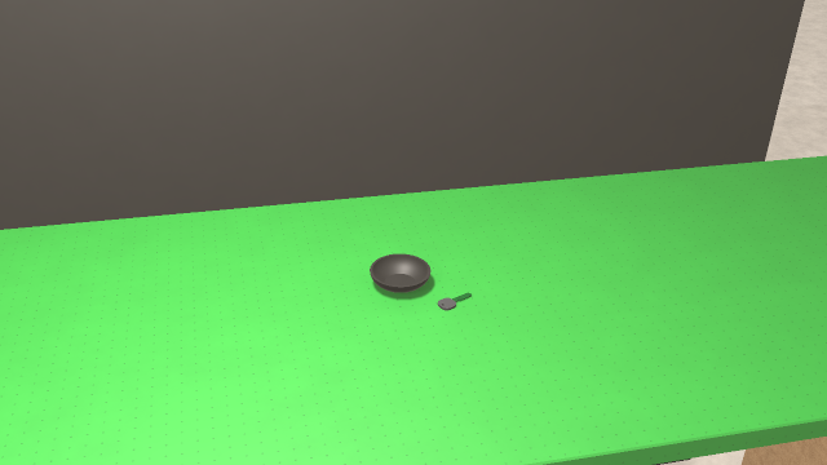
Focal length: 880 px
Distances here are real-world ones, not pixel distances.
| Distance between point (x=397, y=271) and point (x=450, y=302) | 3.8 inches |
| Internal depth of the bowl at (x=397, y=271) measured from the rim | 0.8 inches |
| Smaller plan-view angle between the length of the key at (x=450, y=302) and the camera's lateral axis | 35° |
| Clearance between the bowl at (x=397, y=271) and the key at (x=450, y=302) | 1.1 inches |
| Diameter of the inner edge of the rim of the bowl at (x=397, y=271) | 2.9 inches |
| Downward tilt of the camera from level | 31° |
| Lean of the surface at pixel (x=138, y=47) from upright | 0° |
